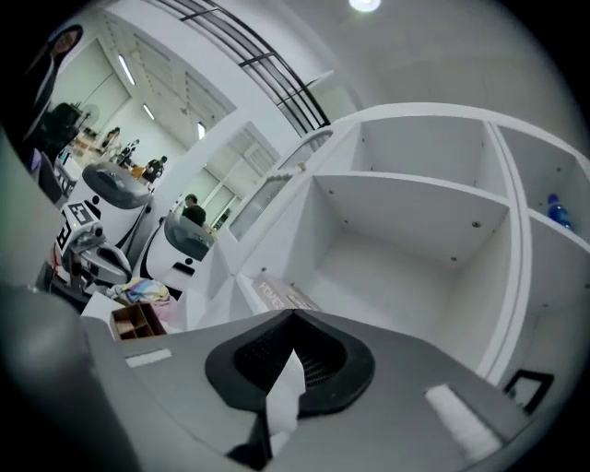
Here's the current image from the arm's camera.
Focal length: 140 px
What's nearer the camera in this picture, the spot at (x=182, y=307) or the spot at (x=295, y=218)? The spot at (x=295, y=218).
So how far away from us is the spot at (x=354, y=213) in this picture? 392 millimeters.
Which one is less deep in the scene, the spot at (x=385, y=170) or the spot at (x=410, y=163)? The spot at (x=410, y=163).
